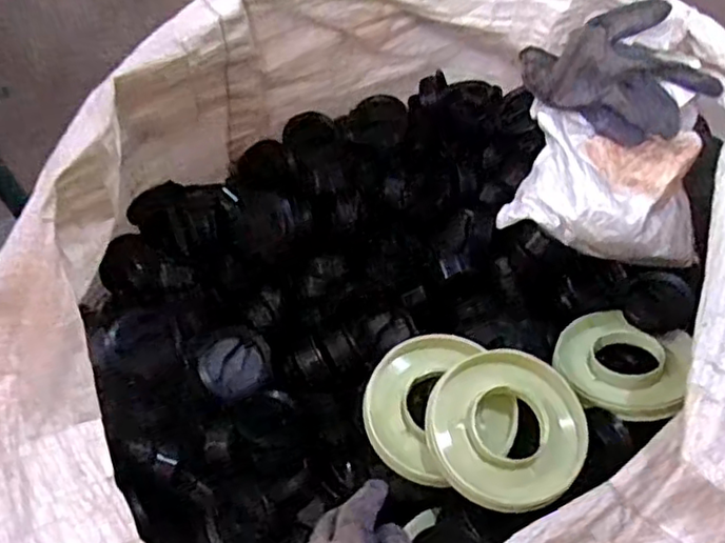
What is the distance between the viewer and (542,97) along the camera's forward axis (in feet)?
2.311

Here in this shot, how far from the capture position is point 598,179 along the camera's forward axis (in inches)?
25.78

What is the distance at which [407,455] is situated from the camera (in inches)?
22.84

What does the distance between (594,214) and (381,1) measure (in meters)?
0.286

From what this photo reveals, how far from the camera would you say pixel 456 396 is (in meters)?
0.581

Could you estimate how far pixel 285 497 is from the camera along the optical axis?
2.128 feet

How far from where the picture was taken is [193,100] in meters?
0.661

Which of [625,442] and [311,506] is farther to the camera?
[311,506]

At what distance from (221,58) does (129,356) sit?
0.288 m

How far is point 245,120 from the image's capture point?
742 mm

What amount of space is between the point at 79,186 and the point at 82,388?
0.169 metres

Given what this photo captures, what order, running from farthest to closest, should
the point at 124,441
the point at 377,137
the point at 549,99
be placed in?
the point at 377,137, the point at 549,99, the point at 124,441

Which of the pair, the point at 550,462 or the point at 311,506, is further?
the point at 311,506

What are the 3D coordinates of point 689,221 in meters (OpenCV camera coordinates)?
(0.335, -0.051, 0.698)

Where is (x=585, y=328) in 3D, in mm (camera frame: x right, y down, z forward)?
(220, 57, 675)

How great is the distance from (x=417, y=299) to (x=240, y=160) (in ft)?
0.876

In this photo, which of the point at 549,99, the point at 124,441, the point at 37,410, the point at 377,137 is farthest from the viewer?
the point at 377,137

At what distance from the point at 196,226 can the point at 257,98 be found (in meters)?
0.148

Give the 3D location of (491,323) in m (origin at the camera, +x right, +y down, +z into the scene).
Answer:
(0.131, 0.053, 0.697)

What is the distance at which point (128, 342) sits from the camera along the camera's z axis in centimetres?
65.0

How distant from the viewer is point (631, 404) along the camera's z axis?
0.600 m

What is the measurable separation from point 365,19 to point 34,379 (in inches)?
17.35

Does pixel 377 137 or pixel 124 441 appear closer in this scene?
pixel 124 441
